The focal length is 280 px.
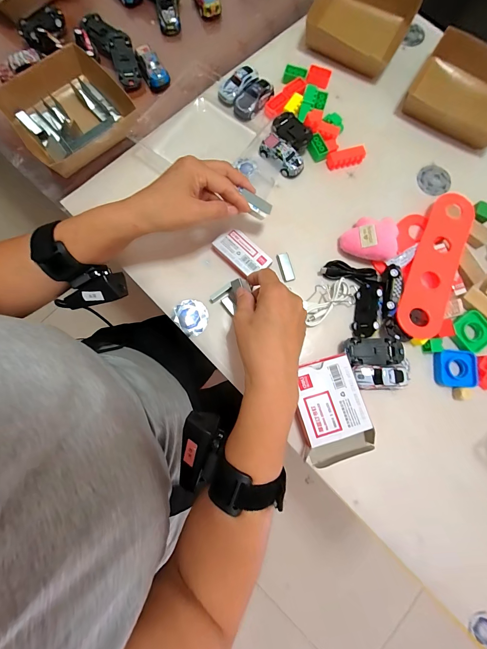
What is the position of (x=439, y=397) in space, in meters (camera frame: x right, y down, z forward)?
(0.230, 0.084, 0.344)

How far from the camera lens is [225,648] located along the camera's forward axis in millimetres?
220

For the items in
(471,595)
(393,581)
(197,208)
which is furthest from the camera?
(393,581)

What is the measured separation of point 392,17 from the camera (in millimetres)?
395

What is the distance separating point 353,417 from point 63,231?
355 mm

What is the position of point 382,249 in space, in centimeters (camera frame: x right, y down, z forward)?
(16.5, -9.1, 33.8)

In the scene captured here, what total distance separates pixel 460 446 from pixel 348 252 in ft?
0.86

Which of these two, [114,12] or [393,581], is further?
[393,581]

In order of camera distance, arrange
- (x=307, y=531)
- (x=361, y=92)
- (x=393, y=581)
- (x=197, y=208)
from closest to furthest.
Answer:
1. (x=197, y=208)
2. (x=361, y=92)
3. (x=393, y=581)
4. (x=307, y=531)

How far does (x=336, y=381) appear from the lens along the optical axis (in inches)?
12.35

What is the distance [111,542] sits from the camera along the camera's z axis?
0.607ft

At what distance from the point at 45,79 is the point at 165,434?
49.0 centimetres

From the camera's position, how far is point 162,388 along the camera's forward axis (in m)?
0.41

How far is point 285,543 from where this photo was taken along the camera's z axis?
133.2 cm

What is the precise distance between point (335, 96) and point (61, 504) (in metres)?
0.55

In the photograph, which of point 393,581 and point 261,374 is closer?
point 261,374

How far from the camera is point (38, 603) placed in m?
0.14

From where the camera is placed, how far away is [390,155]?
39.5cm

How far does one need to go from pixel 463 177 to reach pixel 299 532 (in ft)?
4.84

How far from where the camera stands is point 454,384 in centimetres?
33.7

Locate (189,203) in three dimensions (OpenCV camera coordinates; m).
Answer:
(-0.053, -0.119, 0.269)

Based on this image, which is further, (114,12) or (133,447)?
(114,12)

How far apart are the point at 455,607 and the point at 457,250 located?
392mm
